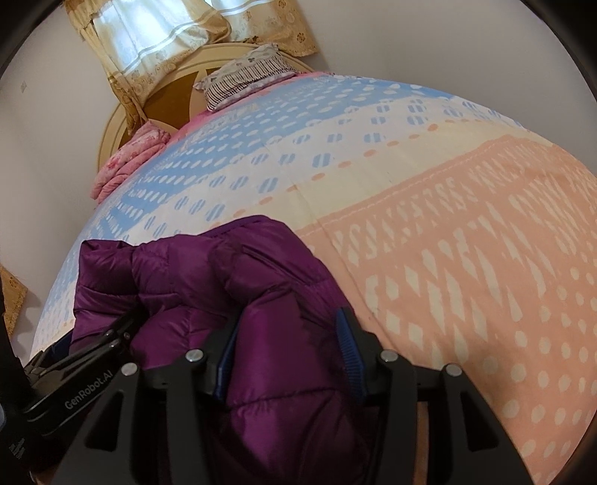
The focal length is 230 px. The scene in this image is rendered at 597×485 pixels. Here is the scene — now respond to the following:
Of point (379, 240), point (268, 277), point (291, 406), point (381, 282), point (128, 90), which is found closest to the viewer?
point (291, 406)

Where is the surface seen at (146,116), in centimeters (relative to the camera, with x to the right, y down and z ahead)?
(-101.8, -96.6, 113.6)

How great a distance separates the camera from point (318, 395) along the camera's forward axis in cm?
7.3

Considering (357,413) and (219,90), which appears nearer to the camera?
(357,413)

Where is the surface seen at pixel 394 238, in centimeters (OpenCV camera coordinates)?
(7.1, -1.1, 14.7)

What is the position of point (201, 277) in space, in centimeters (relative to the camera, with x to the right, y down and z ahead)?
(-4.8, 1.2, 11.5)

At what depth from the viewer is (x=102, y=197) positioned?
0.953m

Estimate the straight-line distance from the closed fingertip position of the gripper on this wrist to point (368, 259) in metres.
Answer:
0.062

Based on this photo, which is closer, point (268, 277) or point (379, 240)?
point (268, 277)

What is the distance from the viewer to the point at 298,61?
1125 millimetres

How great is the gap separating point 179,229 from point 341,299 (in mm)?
241

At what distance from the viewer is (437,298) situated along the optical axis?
0.356ft

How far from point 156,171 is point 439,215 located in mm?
737

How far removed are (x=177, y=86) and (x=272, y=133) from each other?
135.4 cm

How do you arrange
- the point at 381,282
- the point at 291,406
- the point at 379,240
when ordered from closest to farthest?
the point at 291,406, the point at 381,282, the point at 379,240

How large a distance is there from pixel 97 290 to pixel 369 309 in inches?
7.32

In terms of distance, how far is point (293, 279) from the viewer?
119mm

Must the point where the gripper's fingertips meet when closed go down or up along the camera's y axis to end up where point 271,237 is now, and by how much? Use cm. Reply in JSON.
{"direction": "up", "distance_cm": 4.6}

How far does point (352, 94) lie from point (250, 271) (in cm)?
47.0

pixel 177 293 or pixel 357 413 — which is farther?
pixel 177 293

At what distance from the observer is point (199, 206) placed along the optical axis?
29.5cm

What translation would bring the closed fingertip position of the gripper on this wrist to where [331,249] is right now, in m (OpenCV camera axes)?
(0.027, -0.040, 0.034)

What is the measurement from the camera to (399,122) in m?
0.241

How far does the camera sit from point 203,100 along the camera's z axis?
1202 millimetres

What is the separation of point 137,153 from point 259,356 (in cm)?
136.3

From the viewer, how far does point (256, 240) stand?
131 mm

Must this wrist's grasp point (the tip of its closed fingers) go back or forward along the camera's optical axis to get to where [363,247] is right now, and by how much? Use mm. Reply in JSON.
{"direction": "forward", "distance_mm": 25}
